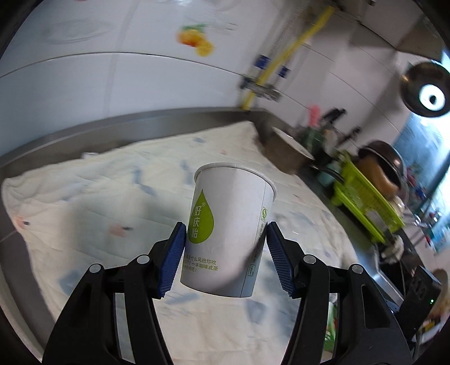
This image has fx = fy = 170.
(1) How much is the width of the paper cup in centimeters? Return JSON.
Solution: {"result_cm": 4.8}
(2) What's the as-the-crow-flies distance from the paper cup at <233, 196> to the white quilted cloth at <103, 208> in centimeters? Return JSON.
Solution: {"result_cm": 23.1}
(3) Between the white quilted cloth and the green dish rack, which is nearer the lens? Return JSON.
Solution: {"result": "white quilted cloth"}
